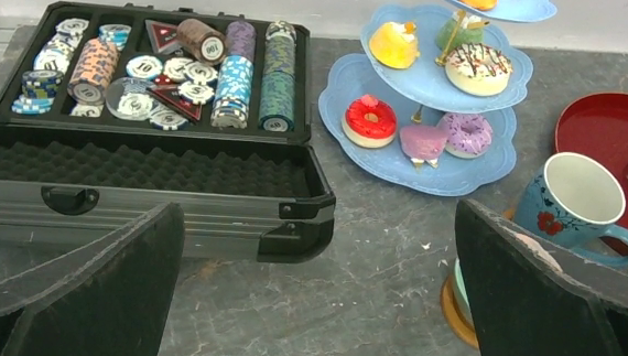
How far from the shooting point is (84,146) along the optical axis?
0.484 metres

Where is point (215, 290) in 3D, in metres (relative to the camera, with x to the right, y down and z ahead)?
(-0.094, 0.107, 0.463)

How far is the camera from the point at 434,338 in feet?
1.516

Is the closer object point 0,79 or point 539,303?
point 539,303

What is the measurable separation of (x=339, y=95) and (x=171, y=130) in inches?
8.90

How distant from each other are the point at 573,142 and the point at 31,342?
0.694 metres

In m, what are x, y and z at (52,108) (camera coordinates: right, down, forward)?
(-0.275, -0.073, 0.500)

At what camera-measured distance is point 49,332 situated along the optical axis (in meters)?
0.077

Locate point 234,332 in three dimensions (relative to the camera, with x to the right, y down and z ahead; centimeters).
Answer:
(-7.3, 14.0, 44.3)

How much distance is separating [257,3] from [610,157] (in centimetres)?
54.0

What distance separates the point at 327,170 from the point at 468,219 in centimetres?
43.0

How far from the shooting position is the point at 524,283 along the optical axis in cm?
9.8

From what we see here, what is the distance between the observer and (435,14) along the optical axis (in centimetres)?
59.1

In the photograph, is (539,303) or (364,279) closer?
(539,303)

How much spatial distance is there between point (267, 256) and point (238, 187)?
0.119m

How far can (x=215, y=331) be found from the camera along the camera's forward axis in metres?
0.441

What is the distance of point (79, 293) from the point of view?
0.086 meters

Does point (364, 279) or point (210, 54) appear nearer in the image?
point (364, 279)

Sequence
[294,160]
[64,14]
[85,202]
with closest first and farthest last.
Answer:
1. [85,202]
2. [294,160]
3. [64,14]

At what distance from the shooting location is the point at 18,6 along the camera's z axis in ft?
2.156

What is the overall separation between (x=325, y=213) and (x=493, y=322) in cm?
20.3

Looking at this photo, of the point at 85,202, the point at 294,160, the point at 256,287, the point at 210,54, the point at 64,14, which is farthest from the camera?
the point at 64,14

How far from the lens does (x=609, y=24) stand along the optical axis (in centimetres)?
76.6
